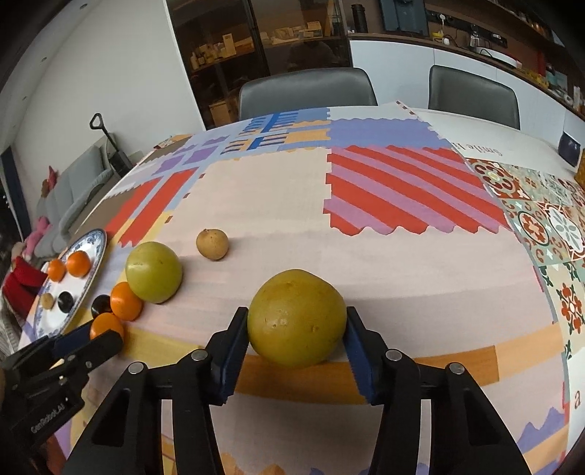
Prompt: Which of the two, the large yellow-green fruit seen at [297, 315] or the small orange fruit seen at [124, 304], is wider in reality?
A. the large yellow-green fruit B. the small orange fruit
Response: A. the large yellow-green fruit

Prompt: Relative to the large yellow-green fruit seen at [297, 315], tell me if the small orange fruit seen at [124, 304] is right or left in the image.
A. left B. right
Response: A. left

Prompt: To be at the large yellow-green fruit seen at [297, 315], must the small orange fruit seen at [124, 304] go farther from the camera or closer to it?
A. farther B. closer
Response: B. closer

